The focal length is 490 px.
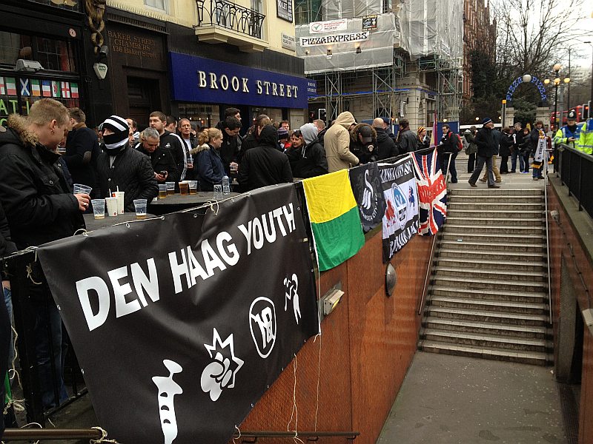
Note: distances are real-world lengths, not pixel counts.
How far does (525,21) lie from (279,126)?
44.9 m

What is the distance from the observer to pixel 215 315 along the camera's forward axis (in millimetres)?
2988

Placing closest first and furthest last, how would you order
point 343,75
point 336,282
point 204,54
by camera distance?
point 336,282 < point 204,54 < point 343,75

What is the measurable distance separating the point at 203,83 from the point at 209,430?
1183 centimetres

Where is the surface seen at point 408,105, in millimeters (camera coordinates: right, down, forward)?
(8017, -8334, 34938)

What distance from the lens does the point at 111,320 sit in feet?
7.18

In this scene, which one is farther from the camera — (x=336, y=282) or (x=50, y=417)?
(x=336, y=282)

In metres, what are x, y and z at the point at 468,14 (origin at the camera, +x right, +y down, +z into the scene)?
(20.08, -24.23, 57.03)

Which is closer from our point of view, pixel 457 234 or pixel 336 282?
pixel 336 282

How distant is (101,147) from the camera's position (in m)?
5.73

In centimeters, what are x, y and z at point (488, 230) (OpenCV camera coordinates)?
(528, 23, 1344)

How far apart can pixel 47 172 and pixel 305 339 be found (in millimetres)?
2555

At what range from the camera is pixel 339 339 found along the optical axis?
581 cm

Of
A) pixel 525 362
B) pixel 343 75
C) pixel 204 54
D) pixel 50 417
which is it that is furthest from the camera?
pixel 343 75

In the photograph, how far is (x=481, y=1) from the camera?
6894 cm

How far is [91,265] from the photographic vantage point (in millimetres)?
2121

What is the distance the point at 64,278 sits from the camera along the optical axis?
199 centimetres

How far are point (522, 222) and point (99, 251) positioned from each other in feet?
43.0

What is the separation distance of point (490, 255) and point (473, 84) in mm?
45688

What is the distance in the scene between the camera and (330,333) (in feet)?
18.0

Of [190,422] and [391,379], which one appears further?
[391,379]

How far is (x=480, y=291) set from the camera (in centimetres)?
1236

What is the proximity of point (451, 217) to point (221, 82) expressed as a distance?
7.70 metres
